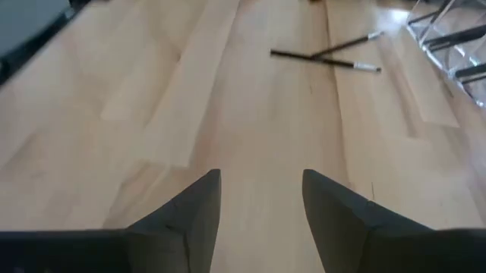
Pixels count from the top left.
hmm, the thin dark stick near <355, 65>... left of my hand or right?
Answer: right
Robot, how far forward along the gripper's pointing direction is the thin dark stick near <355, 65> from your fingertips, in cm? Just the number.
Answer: 23
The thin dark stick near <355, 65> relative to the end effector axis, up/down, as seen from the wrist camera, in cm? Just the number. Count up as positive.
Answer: 3
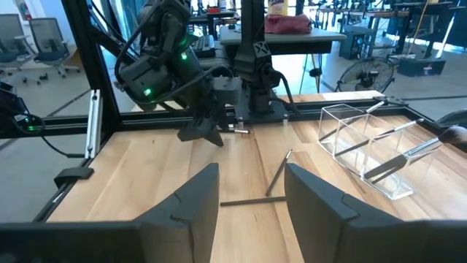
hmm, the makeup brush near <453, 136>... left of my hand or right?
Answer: right
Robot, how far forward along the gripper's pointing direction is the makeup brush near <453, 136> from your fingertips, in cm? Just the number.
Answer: 18
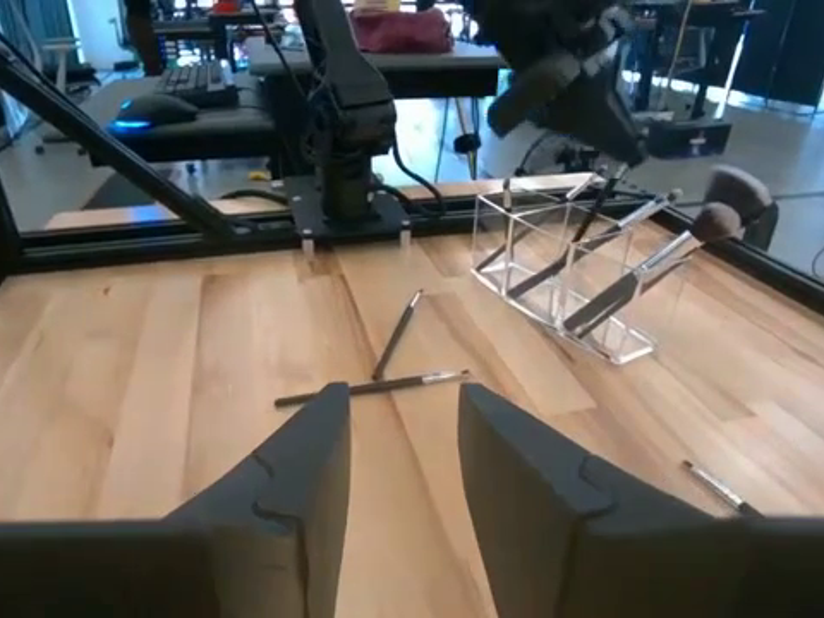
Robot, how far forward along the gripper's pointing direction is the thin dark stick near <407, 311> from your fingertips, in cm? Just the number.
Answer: 36
